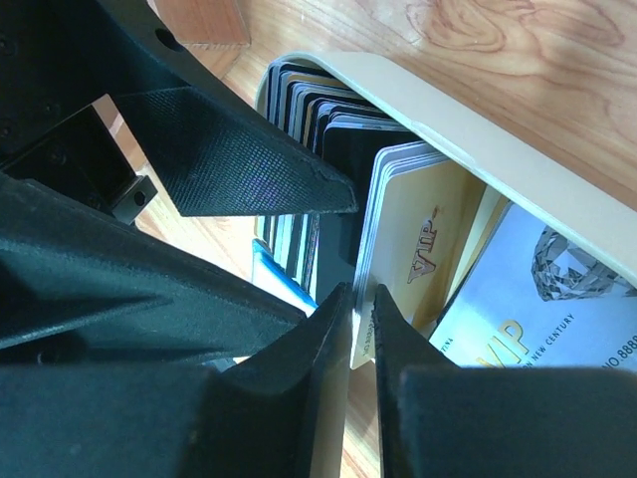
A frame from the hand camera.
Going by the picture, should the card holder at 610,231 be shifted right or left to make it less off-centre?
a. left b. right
a.
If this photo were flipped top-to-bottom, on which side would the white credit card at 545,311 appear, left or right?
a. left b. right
b.
